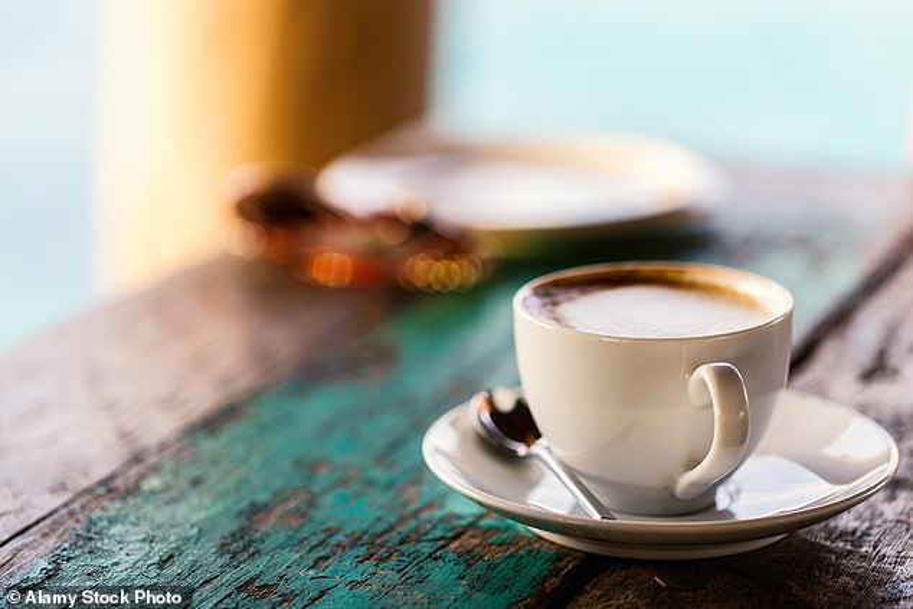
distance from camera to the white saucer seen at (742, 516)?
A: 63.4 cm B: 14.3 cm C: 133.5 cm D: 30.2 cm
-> A
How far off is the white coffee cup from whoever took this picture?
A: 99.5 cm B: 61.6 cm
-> B
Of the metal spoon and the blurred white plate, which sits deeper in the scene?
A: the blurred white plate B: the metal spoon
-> A
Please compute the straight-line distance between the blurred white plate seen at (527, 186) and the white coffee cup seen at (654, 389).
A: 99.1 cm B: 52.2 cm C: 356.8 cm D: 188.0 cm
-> B
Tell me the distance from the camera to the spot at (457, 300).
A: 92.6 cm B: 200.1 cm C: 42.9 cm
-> A
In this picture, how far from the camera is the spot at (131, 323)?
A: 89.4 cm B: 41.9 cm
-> A
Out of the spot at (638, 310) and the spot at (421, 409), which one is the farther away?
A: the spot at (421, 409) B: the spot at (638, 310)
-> A
